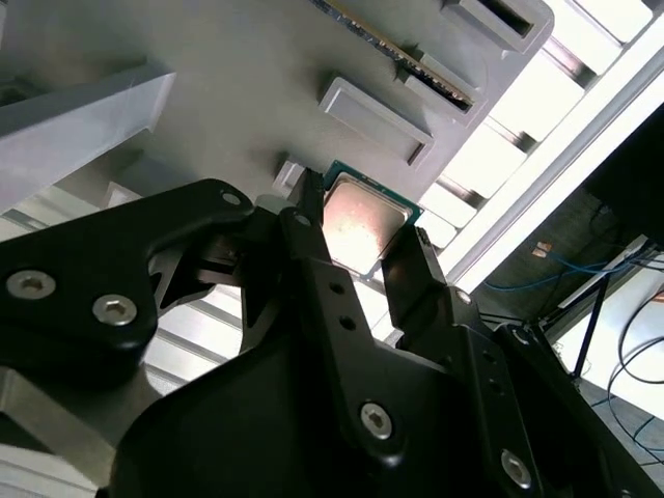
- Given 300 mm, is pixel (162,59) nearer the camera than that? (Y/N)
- Y
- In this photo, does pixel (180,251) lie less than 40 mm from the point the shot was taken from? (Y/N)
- N
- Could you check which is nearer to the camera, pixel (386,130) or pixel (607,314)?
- pixel (386,130)
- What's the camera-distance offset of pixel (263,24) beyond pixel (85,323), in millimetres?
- about 126 mm
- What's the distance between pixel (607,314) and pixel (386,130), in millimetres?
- about 1254 mm
